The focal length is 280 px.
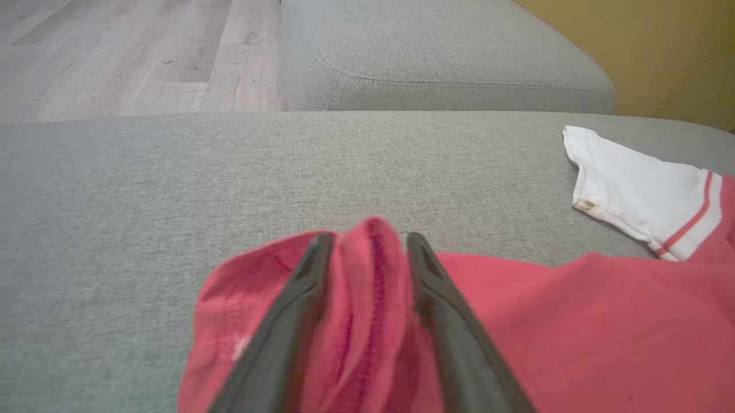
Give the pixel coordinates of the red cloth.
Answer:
(367, 287)

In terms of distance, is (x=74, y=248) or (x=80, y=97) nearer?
(x=74, y=248)

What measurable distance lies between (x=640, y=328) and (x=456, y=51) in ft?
1.354

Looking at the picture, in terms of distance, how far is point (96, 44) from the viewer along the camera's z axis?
95.0 cm

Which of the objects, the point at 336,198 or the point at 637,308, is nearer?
the point at 637,308

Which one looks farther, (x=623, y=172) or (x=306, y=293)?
(x=623, y=172)

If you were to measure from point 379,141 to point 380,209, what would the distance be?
0.227ft

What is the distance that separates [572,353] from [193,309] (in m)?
0.140

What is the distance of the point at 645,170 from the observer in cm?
21.7

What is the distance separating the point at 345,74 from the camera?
0.362m

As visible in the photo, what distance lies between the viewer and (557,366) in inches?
3.60

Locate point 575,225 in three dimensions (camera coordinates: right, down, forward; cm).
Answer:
(12.4, 0.3, 16.4)

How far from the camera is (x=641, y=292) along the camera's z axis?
0.347 ft

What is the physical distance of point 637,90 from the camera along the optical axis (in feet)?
1.626

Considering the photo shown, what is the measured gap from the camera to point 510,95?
0.410 m

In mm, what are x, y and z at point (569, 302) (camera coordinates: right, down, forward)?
(73, 30, 100)

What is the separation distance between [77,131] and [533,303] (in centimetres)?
28.4

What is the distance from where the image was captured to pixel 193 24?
44.80 inches
